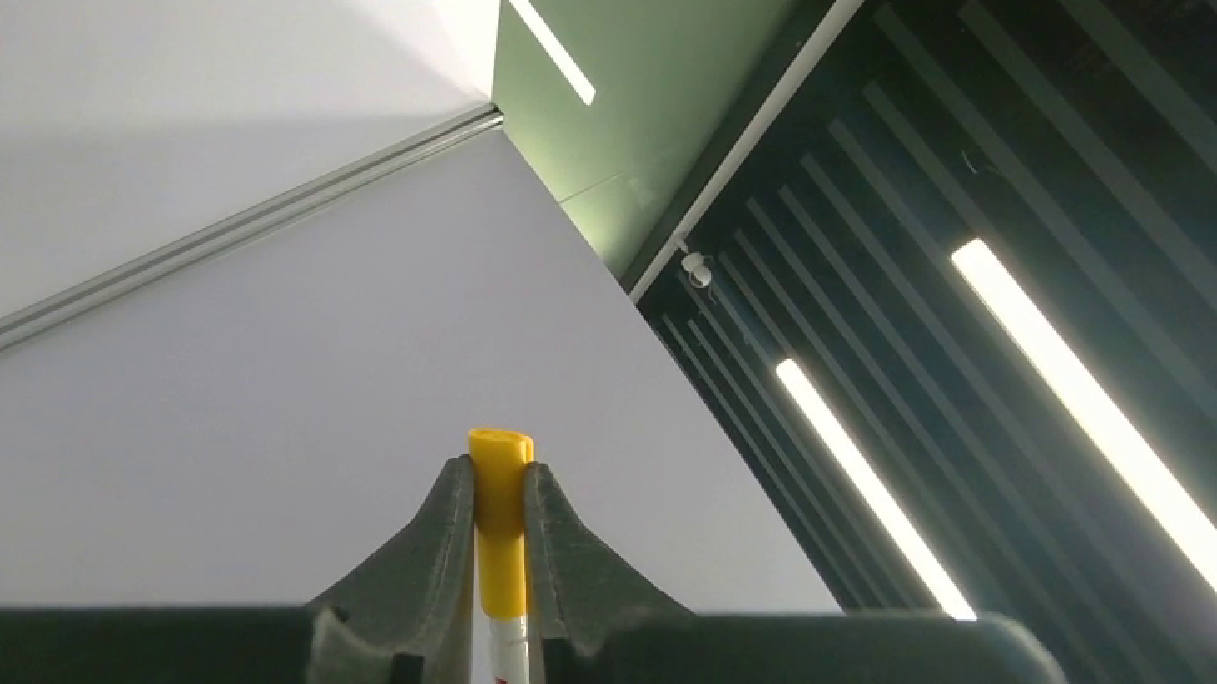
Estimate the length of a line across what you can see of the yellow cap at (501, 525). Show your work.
Real size ≈ 3.5 cm
Endpoints: (501, 431), (501, 618)
Size in pixels = 618 - 431 = 187 px
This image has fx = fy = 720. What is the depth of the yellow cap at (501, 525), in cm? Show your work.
Depth = focal length * real size / size in pixels = 720 * 3.5 / 187 = 13.5 cm
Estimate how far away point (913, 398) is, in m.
2.325
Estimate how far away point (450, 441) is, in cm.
92.5
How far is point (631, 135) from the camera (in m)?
2.042
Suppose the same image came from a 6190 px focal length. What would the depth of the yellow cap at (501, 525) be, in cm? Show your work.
Depth = focal length * real size / size in pixels = 6190 * 3.5 / 187 = 115.9 cm
